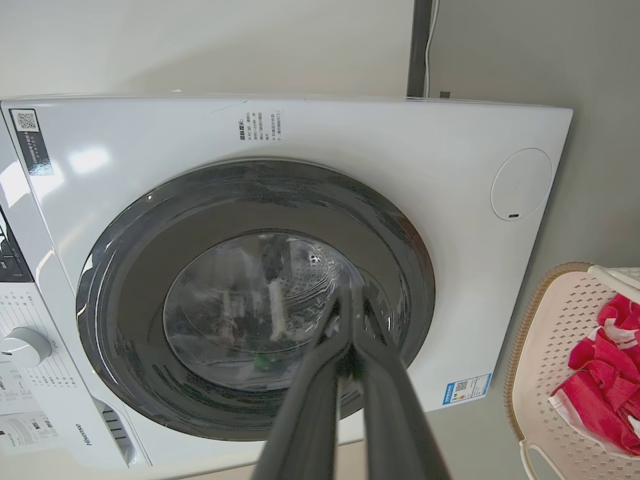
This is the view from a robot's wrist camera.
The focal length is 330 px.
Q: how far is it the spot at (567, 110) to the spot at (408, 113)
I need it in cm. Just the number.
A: 24.3
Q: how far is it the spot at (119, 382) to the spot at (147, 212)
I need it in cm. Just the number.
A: 27.4
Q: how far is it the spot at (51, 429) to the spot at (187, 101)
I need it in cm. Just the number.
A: 61.5
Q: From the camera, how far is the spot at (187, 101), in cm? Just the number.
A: 37.5
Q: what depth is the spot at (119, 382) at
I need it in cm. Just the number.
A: 48.1
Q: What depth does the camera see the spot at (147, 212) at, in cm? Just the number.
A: 39.2
